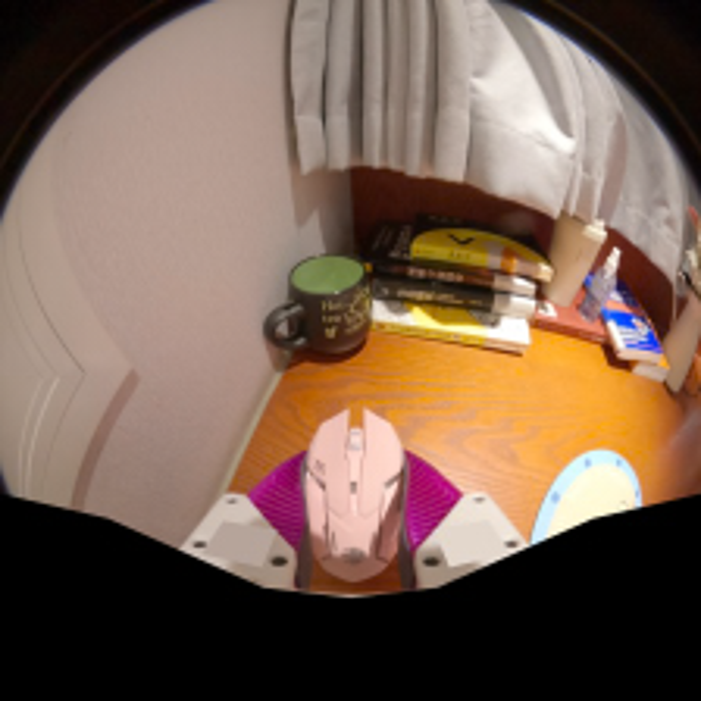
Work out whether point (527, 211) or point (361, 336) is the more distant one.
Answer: Between point (527, 211) and point (361, 336), the more distant from the lens is point (527, 211).
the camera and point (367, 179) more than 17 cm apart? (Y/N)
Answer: Y.
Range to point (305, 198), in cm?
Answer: From the lens, point (305, 198) is about 28.5 cm away.
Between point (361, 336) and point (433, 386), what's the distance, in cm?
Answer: The distance of point (361, 336) from point (433, 386) is about 9.7 cm.
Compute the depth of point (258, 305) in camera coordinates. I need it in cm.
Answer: Relative to the camera, point (258, 305) sits at a depth of 24.7 cm.
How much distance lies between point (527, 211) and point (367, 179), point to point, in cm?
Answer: The direct distance between point (527, 211) and point (367, 179) works out to 28.2 cm.
